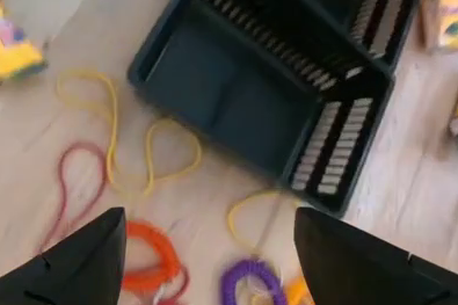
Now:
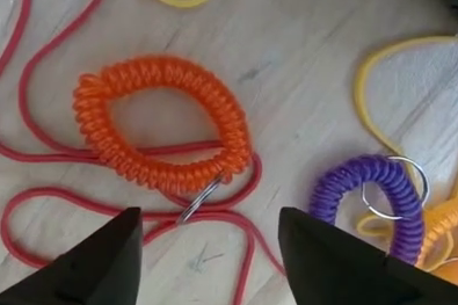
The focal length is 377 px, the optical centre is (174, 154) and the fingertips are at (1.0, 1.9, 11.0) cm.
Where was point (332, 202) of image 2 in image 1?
[232, 289]
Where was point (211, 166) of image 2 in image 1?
[161, 274]
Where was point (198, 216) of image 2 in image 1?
out of view
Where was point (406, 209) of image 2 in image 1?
[275, 289]
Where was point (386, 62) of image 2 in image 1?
[243, 208]
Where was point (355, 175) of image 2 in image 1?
[239, 271]
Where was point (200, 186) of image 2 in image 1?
[156, 287]
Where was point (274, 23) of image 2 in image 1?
[181, 199]
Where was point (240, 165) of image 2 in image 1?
[176, 272]
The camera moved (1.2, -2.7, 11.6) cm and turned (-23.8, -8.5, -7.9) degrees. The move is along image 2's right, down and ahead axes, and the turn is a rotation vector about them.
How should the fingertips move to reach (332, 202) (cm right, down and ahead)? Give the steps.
Same point in image 1: (232, 289)
Lens distortion: small
Corrected for the turn = (232, 289) rotated by (23.8, 8.5, 7.9) degrees = (278, 139)
Disparity in y = 139 − 202 = -63 px
Pixels from centre = 139 − 154 = -15 px
Depth = (focal length × move down − pixels from centre × move ahead) / disparity = (377 × (-2.7) − (-15) × 11.6) / (-63) = (-1017.9 − (-174)) / (-63) = -843.9 / (-63) = 13.4 cm
Right of the camera = (x − centre x) × depth / focal length = (332 − 174) × 13.4 / 377 = 5.6 cm
Down from the camera = (y − centre y) × depth / focal length = (202 − 154) × 13.4 / 377 = 1.7 cm
Offset = (right, down, depth) − fingertips = (5.6, 1.7, 13.4) − (1.0, 1.9, 11.0) = (4.6, -0.2, 2.4) cm
Is that point where the fingertips would close? no
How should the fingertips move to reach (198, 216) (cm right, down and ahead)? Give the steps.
Same point in image 1: out of view, so can't triangulate
Estimated depth ≈ 13.7 cm
Right of the camera = (x − centre x) × depth / focal length = (198 − 174) × 13.7 / 377 = 0.9 cm
Down from the camera = (y − centre y) × depth / focal length = (216 − 154) × 13.7 / 377 = 2.3 cm
Offset = (right, down, depth) − fingertips = (0.9, 2.3, 13.7) − (1.0, 1.9, 11.0) = (-0.1, 0.4, 2.7) cm
Is that point where the fingertips would close? no
